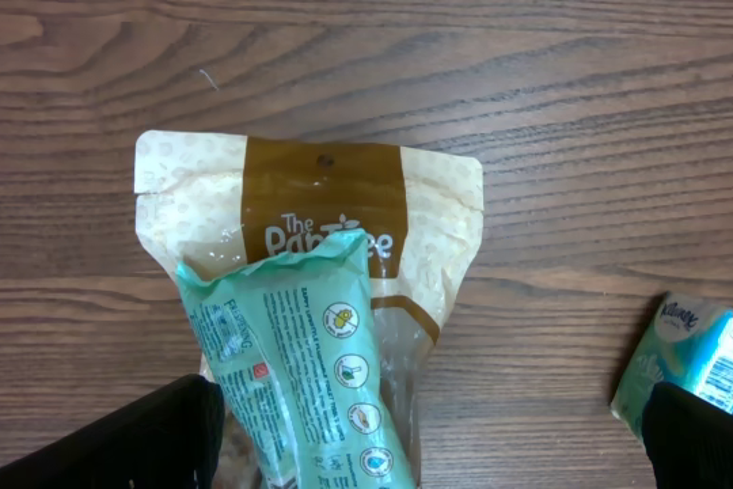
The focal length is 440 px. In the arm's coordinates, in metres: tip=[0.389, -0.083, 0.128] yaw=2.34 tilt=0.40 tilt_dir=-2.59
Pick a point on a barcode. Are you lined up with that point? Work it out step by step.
Barcode: at (728, 375)
Spot straight below the gripper: (405, 306)
Error right in the picture ≈ 0.140 m
Error up in the picture ≈ -0.028 m
Picture right, in the arm's axes = (cos(yaw), sin(yaw)) = (cos(2.34), sin(2.34)) = (-0.696, 0.718)
Picture up, in the arm's axes = (-sin(yaw), cos(yaw)) = (-0.718, -0.696)
Move = error right * picture right + error up * picture up = 0.140 * (-0.696, 0.718) + (-0.028) * (-0.718, -0.696) = (-0.077, 0.120) m
Target = tip + move = (0.389, -0.083) + (-0.077, 0.120) = (0.312, 0.037) m
Distance to move = sqrt((-0.077)^2 + 0.120^2) = 0.143 m
Lined up (within 0.02 m)? 0.143 >= 0.02, so no
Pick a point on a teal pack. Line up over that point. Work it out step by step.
Teal pack: at (703, 348)
Spot straight below the gripper: (405, 306)
Error right in the picture ≈ 0.131 m
Error up in the picture ≈ -0.017 m
Picture right, in the arm's axes = (cos(yaw), sin(yaw)) = (cos(2.34), sin(2.34)) = (-0.696, 0.718)
Picture up, in the arm's axes = (-sin(yaw), cos(yaw)) = (-0.718, -0.696)
Move = error right * picture right + error up * picture up = 0.131 * (-0.696, 0.718) + (-0.017) * (-0.718, -0.696) = (-0.079, 0.106) m
Target = tip + move = (0.389, -0.083) + (-0.079, 0.106) = (0.310, 0.023) m
Distance to move = sqrt((-0.079)^2 + 0.106^2) = 0.132 m
Lined up already (within 0.02 m)? 0.132 >= 0.02, so no
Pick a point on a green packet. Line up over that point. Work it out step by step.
Green packet: at (281, 318)
Spot straight below the gripper: (405, 306)
Error right in the picture ≈ -0.046 m
Error up in the picture ≈ 0.003 m
Picture right, in the arm's axes = (cos(yaw), sin(yaw)) = (cos(2.34), sin(2.34)) = (-0.696, 0.718)
Picture up, in the arm's axes = (-sin(yaw), cos(yaw)) = (-0.718, -0.696)
Move = error right * picture right + error up * picture up = -0.046 * (-0.696, 0.718) + 0.003 * (-0.718, -0.696) = (0.030, -0.035) m
Target = tip + move = (0.389, -0.083) + (0.030, -0.035) = (0.419, -0.118) m
Distance to move = sqrt(0.030^2 + (-0.035)^2) = 0.046 m
Lined up already (within 0.02 m)? 0.046 >= 0.02, so no
